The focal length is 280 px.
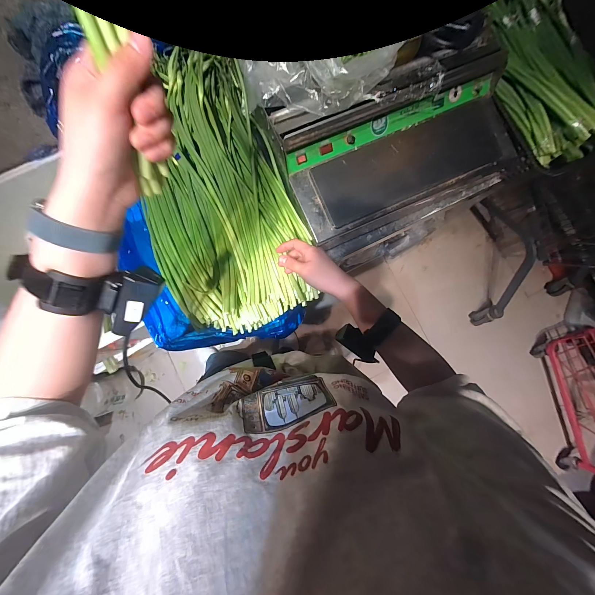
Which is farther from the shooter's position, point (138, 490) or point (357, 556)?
point (138, 490)

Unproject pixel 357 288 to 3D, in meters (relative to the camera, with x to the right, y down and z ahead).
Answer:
(0.089, -0.013, 0.407)

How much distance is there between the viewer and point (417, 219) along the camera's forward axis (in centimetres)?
63.6

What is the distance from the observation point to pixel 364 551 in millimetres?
151

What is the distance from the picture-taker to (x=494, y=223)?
137.6 cm

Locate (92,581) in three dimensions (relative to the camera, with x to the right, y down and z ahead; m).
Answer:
(-0.104, 0.144, 0.139)

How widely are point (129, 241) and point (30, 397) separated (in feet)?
1.43

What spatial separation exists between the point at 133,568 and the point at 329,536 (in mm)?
106

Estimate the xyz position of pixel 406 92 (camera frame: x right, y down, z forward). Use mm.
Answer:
(186, -348, 468)

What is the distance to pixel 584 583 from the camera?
0.15m

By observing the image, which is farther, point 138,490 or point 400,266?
point 400,266

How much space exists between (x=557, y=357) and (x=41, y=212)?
1833 millimetres

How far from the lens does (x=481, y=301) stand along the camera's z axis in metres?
1.42

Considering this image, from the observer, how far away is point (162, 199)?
559 millimetres

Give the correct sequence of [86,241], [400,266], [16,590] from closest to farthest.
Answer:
[16,590], [86,241], [400,266]

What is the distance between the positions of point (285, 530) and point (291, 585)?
0.92 inches

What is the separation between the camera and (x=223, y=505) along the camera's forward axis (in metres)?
0.17

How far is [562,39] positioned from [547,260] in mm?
673

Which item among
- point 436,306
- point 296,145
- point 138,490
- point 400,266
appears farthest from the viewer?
point 436,306

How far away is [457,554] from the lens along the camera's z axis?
0.16 metres

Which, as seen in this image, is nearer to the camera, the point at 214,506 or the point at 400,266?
the point at 214,506

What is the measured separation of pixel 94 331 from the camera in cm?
26.2

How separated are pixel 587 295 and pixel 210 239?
5.852ft
